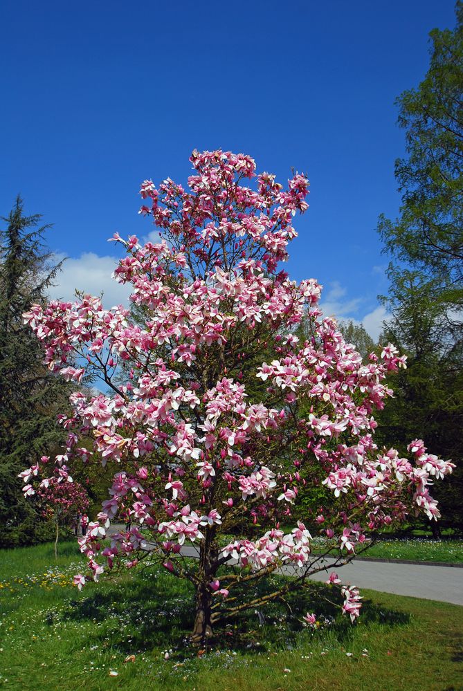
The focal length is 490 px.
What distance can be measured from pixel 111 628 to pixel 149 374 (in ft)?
11.2

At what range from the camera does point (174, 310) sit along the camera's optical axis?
5.09 meters

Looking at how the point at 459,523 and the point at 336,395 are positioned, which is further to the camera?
the point at 459,523

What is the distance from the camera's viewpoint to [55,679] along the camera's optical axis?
15.9ft

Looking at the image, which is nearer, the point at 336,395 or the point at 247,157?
the point at 336,395

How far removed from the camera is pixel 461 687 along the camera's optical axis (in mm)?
4617

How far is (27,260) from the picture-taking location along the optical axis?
2127 cm

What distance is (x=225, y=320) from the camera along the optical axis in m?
5.29

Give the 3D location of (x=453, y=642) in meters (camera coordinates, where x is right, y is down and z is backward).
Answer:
(2.67, 3.57, -5.88)

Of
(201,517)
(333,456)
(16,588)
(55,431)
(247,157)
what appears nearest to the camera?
(201,517)

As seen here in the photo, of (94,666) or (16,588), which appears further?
(16,588)

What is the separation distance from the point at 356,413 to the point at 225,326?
1.75 metres

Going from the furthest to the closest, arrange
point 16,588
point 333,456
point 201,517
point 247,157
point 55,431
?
point 55,431 > point 16,588 > point 247,157 > point 333,456 > point 201,517

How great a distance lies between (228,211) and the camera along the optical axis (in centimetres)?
722

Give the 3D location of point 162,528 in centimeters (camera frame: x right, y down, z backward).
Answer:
(-59, 157, -418)

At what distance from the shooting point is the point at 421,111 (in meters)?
17.3

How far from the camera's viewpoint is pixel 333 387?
4.99 m

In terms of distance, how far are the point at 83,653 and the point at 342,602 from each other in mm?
4214

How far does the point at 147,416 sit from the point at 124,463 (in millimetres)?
1026

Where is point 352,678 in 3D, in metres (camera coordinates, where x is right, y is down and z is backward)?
(1.18, 3.26, -4.77)

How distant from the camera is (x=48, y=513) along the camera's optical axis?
14141 millimetres

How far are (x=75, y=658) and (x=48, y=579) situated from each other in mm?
4914

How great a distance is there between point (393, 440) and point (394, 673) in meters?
15.0
